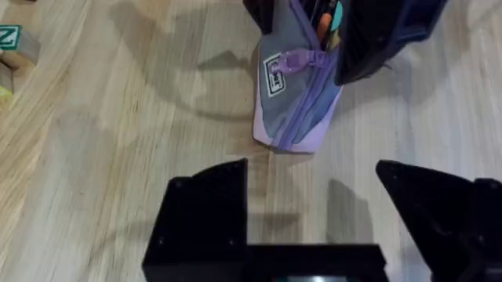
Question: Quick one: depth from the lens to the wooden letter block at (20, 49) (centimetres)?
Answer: 29 centimeters

